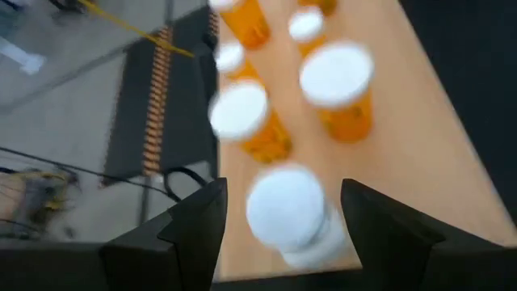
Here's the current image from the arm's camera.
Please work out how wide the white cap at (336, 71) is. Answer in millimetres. Something like 45mm.
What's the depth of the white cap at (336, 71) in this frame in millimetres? About 165mm.
